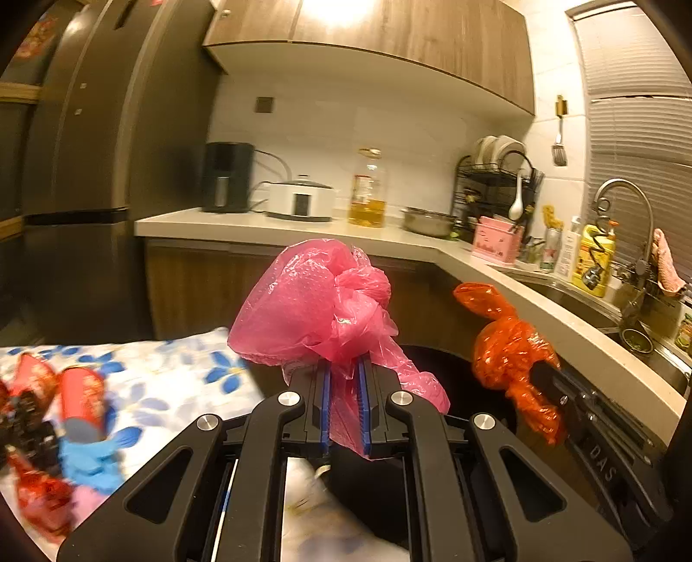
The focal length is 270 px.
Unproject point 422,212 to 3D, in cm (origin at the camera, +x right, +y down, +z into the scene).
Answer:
(33.9, -30.7, 110.0)

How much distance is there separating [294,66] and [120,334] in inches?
51.55

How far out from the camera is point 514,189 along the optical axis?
104.0cm

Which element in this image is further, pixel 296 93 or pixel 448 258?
pixel 296 93

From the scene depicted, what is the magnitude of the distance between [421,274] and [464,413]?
546mm

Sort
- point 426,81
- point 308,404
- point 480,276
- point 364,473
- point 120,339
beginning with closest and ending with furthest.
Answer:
1. point 308,404
2. point 364,473
3. point 480,276
4. point 120,339
5. point 426,81

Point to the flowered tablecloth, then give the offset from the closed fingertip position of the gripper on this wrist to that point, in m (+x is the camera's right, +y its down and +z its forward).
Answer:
(181, 380), offset (-0.242, 0.111, 0.196)

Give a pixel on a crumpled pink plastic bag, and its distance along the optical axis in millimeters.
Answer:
(316, 310), 103 millimeters

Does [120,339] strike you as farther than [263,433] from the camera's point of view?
Yes

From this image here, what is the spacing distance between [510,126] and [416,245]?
103.4 centimetres

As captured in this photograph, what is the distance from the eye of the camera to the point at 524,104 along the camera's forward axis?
0.83m

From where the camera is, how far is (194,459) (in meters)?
0.05

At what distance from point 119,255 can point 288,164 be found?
2.812 feet

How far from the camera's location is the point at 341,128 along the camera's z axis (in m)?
1.14

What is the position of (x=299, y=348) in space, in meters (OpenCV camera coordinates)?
(-0.018, 0.026, 0.101)

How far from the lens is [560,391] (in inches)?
4.25

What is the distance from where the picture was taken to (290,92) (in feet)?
3.45

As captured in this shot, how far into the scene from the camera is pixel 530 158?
94.5 cm

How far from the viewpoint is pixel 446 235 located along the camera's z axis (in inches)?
44.29
